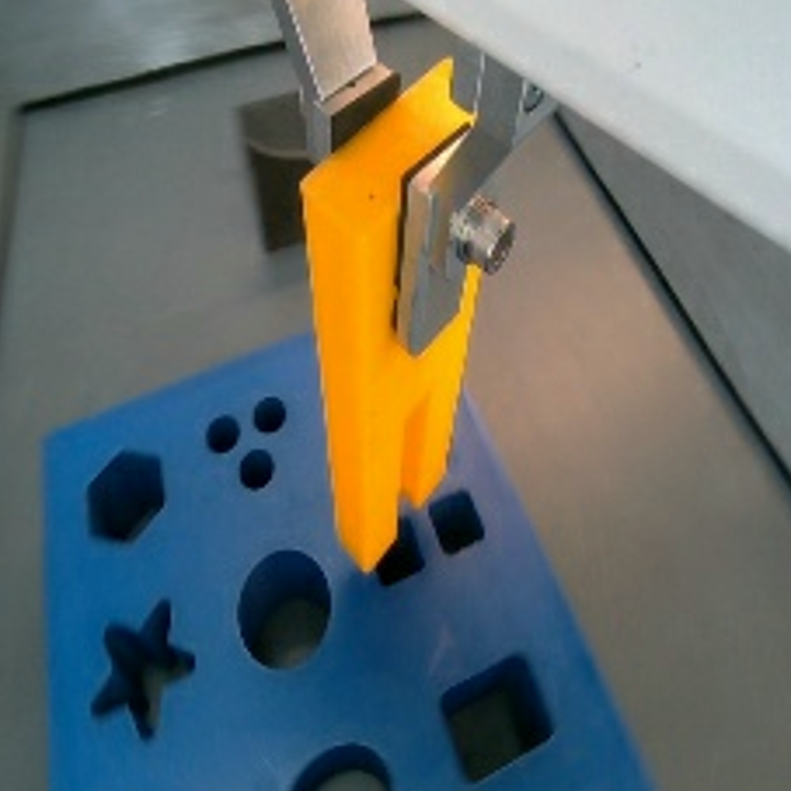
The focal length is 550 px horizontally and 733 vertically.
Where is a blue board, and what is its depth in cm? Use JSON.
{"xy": [458, 674], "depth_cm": 23.7}
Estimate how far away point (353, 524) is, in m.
0.207
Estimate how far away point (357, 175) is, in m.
0.123
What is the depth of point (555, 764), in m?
0.220
